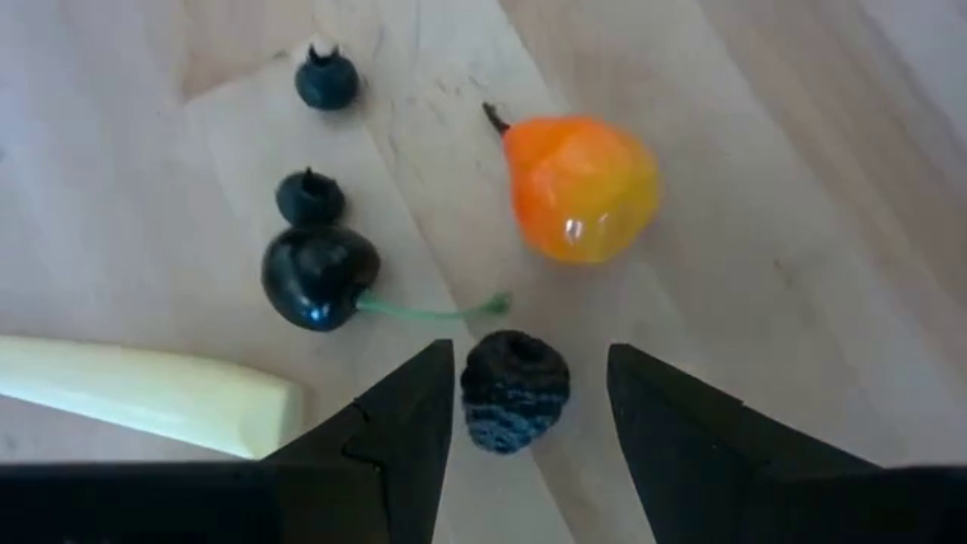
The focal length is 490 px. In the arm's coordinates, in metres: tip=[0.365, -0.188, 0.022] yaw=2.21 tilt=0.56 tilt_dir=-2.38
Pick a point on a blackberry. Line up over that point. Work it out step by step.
Blackberry: pixel (514, 392)
Going straight down, the gripper lands at: (533, 362)
Error right in the image ≈ -0.003 m
Error up in the image ≈ -0.006 m
Image right, in the arm's axes = (cos(yaw), sin(yaw)) = (cos(2.21), sin(2.21)) = (-0.597, 0.803)
Image up, in the arm's axes = (-sin(yaw), cos(yaw)) = (-0.803, -0.597)
Move = error right · image right + error up · image up = -0.003 · (-0.597, 0.803) + (-0.006) · (-0.803, -0.597) = (0.007, 0.001) m
Target = tip + move = (0.365, -0.188) + (0.007, 0.001) = (0.372, -0.187) m
Length of the move = √(0.007² + 0.001²) = 0.007 m
Already lined up (within 0.02 m)? 0.007 < 0.02, so yes
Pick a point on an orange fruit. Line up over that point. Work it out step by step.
Orange fruit: pixel (582, 188)
Going straight down, the gripper lands at: (533, 362)
Error right in the image ≈ 0.010 m
Error up in the image ≈ 0.032 m
Image right, in the arm's axes = (cos(yaw), sin(yaw)) = (cos(2.21), sin(2.21)) = (-0.597, 0.803)
Image up, in the arm's axes = (-sin(yaw), cos(yaw)) = (-0.803, -0.597)
Move = error right · image right + error up · image up = 0.010 · (-0.597, 0.803) + 0.032 · (-0.803, -0.597) = (-0.032, -0.011) m
Target = tip + move = (0.365, -0.188) + (-0.032, -0.011) = (0.333, -0.199) m
Length of the move = √((-0.032)² + (-0.011)²) = 0.034 m
Already lined up (within 0.02 m)? 0.034 ≥ 0.02, so no
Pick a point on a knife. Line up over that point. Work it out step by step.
Knife: pixel (144, 392)
Going straight down, the gripper lands at: (533, 362)
Error right in the image ≈ -0.090 m
Error up in the image ≈ -0.007 m
Image right, in the arm's axes = (cos(yaw), sin(yaw)) = (cos(2.21), sin(2.21)) = (-0.597, 0.803)
Image up, in the arm's axes = (-sin(yaw), cos(yaw)) = (-0.803, -0.597)
Move = error right · image right + error up · image up = -0.090 · (-0.597, 0.803) + (-0.007) · (-0.803, -0.597) = (0.059, -0.068) m
Target = tip + move = (0.365, -0.188) + (0.059, -0.068) = (0.424, -0.256) m
Length of the move = √(0.059² + (-0.068)²) = 0.090 m
Already lined up (within 0.02 m)? 0.090 ≥ 0.02, so no
